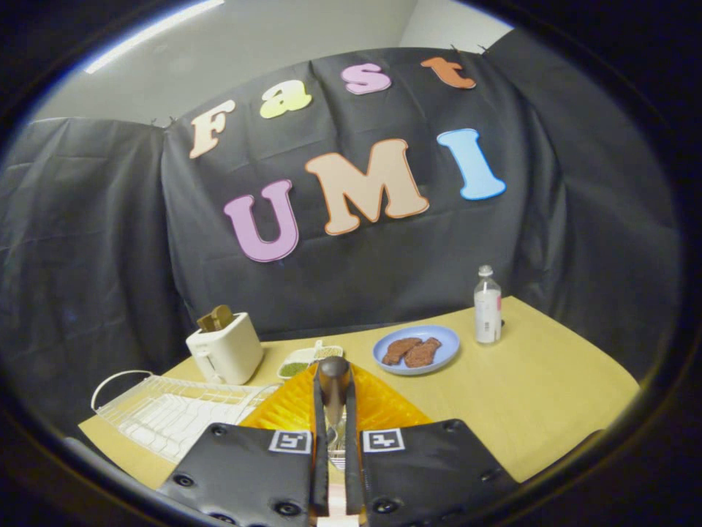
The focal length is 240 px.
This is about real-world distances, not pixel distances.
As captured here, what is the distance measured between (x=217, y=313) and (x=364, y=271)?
49.1 cm

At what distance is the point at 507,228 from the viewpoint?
666mm

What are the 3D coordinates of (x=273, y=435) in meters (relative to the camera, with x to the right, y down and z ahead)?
(-0.026, 0.068, 0.059)

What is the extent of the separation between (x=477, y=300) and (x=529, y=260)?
0.417m

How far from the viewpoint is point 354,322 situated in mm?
843

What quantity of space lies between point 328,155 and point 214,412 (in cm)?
92.9

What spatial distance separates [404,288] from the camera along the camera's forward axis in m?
0.798

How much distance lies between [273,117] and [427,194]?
0.713m

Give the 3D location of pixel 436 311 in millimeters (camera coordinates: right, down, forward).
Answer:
(295, 186, 775)

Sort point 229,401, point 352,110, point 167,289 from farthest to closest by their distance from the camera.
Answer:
point 167,289 > point 352,110 > point 229,401

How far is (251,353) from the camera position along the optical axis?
22.88 inches

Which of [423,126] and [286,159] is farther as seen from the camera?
[286,159]

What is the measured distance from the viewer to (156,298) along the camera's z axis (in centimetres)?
77.3

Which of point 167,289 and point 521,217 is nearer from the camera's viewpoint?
point 521,217

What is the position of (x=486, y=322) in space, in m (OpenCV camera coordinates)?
(0.291, 0.140, 0.439)

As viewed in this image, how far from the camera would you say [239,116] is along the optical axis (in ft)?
2.619

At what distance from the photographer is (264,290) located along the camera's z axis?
0.872 m

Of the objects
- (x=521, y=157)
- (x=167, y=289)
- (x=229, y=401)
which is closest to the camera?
(x=229, y=401)

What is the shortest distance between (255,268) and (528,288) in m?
1.013

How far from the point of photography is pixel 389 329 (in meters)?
0.696

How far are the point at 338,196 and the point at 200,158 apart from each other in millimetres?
713

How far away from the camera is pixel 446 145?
687 mm
